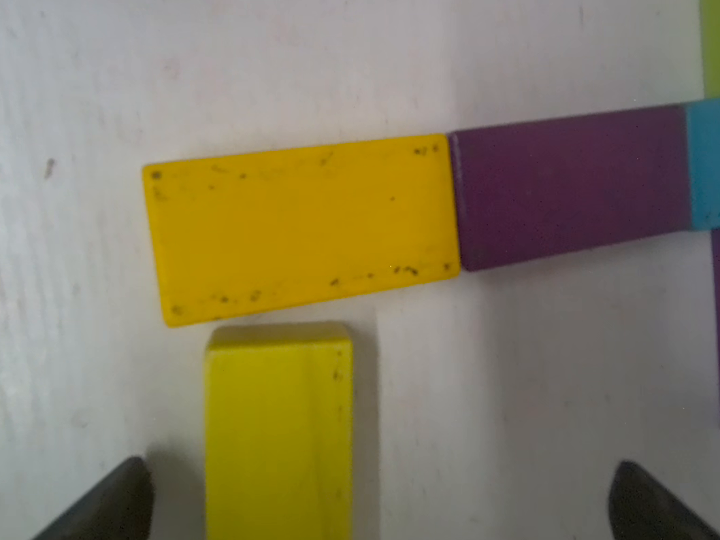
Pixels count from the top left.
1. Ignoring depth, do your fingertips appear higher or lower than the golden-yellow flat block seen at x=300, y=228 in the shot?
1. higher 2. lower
2
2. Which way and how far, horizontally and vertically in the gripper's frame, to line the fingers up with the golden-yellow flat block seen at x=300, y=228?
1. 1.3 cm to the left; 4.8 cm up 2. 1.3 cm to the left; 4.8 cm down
1
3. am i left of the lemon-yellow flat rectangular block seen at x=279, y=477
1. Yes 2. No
2
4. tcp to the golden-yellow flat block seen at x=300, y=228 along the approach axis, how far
1.5 cm
